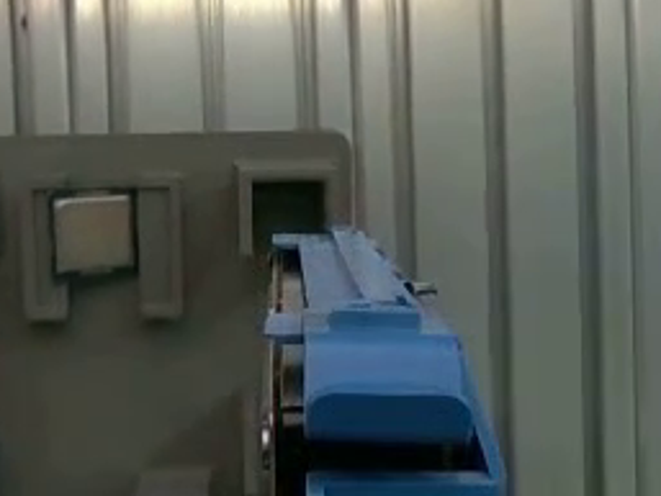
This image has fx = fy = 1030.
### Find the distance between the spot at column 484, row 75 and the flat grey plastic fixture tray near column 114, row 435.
Roughly 22.0 cm.

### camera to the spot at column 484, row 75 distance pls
44.1 cm from the camera.

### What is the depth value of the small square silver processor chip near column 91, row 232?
41.4 cm from the camera.

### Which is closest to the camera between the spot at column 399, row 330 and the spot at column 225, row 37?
The spot at column 399, row 330 is nearer.

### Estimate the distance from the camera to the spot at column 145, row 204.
The spot at column 145, row 204 sits about 41.6 cm away.

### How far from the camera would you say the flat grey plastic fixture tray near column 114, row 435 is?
I'd estimate 43.3 cm.

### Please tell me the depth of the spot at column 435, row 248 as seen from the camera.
About 44.4 cm from the camera.

